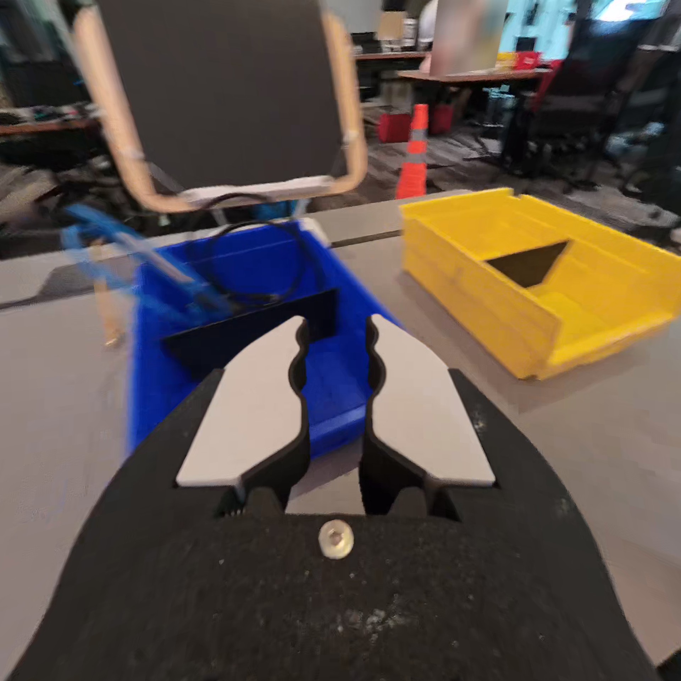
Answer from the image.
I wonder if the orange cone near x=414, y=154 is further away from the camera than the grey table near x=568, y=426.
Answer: Yes
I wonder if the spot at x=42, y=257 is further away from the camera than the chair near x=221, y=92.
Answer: Yes
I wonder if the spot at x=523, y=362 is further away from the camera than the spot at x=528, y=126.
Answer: No
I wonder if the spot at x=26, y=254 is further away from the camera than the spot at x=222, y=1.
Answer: Yes
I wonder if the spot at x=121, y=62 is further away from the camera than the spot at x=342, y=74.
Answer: No
